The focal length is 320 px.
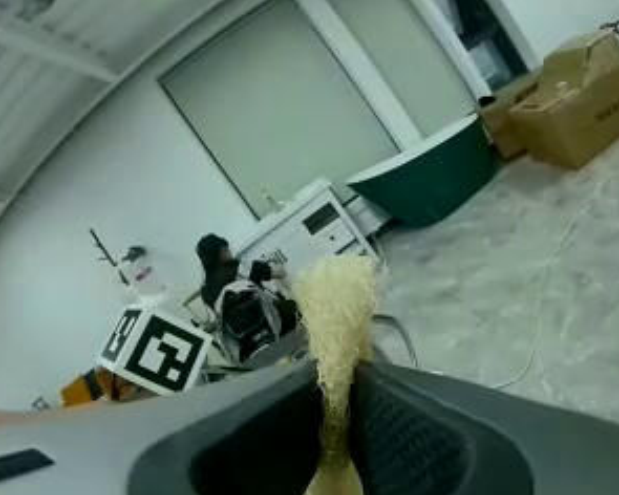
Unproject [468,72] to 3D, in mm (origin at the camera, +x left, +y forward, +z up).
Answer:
(-1558, 2605, 1711)

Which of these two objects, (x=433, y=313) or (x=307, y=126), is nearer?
(x=433, y=313)

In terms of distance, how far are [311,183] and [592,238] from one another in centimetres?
230.1

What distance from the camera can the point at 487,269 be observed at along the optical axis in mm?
1535

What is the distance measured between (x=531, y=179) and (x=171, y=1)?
3.307 m

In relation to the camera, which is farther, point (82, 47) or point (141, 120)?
point (141, 120)

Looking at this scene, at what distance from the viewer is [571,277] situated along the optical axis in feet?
3.519

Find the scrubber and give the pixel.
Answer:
[334,391]

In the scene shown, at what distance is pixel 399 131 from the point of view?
2.800 metres

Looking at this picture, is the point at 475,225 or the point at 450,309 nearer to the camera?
the point at 450,309

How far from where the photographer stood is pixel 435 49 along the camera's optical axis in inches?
105.31

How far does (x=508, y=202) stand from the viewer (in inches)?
74.57

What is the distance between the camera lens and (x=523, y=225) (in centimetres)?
158.9

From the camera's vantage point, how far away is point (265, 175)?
9.880ft

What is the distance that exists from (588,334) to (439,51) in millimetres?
2960

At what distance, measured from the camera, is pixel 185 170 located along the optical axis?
2.922 meters

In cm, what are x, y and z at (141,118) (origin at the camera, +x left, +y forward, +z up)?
(166.3, 279.0, 121.9)

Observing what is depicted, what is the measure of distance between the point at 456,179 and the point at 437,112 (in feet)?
3.271
